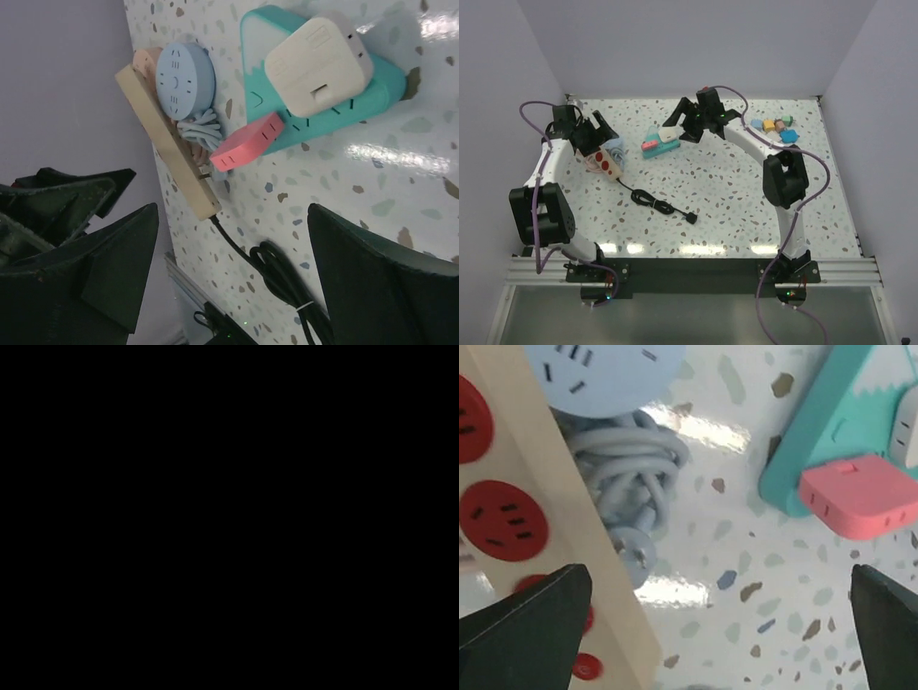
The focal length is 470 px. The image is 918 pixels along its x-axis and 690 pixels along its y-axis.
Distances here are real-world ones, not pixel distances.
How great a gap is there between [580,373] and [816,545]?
0.213 metres

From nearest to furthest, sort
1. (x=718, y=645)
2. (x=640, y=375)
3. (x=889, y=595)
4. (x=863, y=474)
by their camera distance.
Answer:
(x=889, y=595) < (x=640, y=375) < (x=863, y=474) < (x=718, y=645)

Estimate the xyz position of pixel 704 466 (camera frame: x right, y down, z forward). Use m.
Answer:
(0.011, -0.032, 0.293)

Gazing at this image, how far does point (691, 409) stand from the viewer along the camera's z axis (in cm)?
28.1

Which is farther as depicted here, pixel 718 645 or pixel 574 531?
pixel 718 645

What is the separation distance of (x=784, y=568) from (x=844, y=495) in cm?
9.9

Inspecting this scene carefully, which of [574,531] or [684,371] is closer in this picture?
[574,531]

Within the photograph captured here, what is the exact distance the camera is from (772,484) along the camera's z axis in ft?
0.980

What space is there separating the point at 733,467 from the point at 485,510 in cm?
15.7

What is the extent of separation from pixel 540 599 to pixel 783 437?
219 mm

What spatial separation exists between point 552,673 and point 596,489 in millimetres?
120

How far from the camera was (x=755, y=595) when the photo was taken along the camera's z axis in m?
0.332

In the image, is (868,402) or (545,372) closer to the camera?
(545,372)

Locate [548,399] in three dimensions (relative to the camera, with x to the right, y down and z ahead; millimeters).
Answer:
(-59, -51, 206)

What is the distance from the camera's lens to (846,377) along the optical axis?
0.898 ft

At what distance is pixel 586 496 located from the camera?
20.2cm

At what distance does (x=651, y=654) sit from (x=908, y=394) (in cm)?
22.0

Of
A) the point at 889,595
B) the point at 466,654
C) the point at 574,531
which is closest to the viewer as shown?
the point at 466,654

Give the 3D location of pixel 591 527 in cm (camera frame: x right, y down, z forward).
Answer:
(-4.1, 0.4, 20.6)

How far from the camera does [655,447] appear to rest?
9.06 inches

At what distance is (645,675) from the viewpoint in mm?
240

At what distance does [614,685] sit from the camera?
0.769 feet

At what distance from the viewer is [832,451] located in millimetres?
284
